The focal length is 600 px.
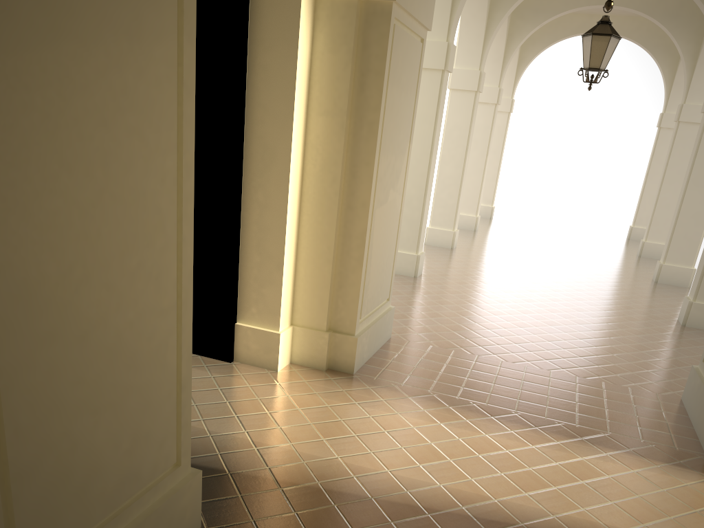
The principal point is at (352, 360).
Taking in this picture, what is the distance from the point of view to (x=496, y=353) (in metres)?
7.76

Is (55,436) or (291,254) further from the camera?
(291,254)

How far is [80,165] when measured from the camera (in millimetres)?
2346

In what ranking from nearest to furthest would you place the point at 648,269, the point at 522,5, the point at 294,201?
1. the point at 294,201
2. the point at 648,269
3. the point at 522,5

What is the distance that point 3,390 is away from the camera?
2.23m

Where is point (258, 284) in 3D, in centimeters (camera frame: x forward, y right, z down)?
(621, -96, -78)

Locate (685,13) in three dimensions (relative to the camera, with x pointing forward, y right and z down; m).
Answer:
(14.99, 8.30, -8.63)

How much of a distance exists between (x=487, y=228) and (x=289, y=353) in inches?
553

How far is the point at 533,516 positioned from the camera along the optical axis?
439 centimetres

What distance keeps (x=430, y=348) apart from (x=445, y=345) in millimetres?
297

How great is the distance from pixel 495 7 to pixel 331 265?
10.0 metres

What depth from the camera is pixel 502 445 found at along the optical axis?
17.7ft

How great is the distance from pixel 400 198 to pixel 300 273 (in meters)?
1.64

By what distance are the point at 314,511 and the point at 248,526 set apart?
1.57 feet

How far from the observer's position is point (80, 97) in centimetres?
227

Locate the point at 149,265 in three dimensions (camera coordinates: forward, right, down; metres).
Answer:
(2.89, -0.97, -0.46)

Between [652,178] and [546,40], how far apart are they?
5.65m

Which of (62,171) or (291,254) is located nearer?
(62,171)

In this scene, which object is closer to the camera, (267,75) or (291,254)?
(267,75)

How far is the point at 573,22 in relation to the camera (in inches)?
750

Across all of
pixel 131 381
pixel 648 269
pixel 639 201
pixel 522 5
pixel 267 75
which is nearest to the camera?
pixel 131 381

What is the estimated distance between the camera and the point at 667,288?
13023 mm

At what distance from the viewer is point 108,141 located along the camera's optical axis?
246 centimetres
